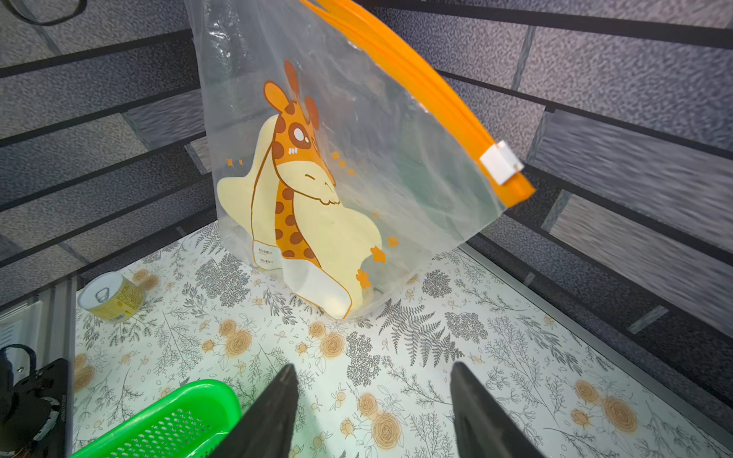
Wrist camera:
- closer to viewer pixel (x=89, y=255) vs pixel (x=457, y=39): pixel (x=457, y=39)
- closer to viewer pixel (x=93, y=302) vs pixel (x=158, y=413): pixel (x=158, y=413)
- closer to viewer pixel (x=104, y=178) vs pixel (x=346, y=410): pixel (x=346, y=410)
- pixel (x=606, y=423) depth from viewpoint (cm): 36.1
- distance from pixel (x=104, y=178) to pixel (x=93, y=302) (cm): 24.0
